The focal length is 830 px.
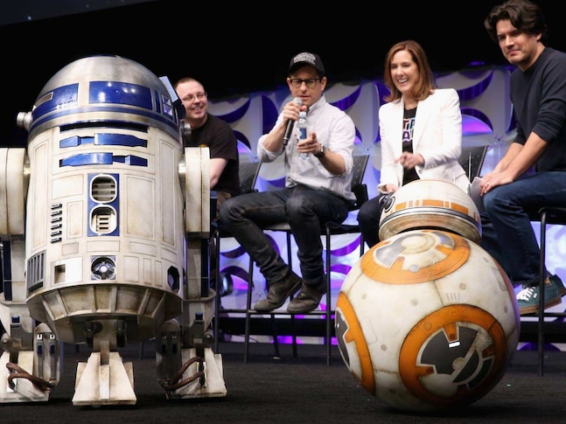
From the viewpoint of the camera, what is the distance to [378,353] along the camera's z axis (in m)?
2.04

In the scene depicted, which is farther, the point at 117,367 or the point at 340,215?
the point at 340,215

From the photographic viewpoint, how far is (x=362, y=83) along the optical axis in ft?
22.1

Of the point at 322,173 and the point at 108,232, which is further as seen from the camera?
the point at 322,173

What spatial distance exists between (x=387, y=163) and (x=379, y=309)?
213 cm

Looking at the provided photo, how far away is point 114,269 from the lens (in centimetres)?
227

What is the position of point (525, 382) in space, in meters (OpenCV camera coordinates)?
(0.92, 0.65, 3.12)

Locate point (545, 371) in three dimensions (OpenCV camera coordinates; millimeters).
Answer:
(1201, 733, 3760)

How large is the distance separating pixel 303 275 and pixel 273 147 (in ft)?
2.27

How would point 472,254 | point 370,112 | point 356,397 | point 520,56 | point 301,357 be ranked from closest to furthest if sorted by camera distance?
point 472,254
point 356,397
point 520,56
point 301,357
point 370,112

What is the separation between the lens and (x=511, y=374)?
139 inches

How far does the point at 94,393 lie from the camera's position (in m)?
2.27

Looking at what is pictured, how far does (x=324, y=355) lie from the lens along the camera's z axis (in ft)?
16.8

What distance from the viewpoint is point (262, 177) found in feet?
23.0

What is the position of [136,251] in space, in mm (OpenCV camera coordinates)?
(-406, 109, 2302)

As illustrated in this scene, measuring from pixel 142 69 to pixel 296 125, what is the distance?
1.78 m

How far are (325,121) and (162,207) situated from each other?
84.6 inches

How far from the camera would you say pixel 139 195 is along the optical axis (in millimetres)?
2345

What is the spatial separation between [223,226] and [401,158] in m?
1.08

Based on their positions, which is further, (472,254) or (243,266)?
(243,266)

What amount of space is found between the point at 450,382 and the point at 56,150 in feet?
4.18

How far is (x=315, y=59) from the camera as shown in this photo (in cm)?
438

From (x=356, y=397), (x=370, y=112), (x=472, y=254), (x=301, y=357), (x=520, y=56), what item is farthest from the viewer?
(x=370, y=112)
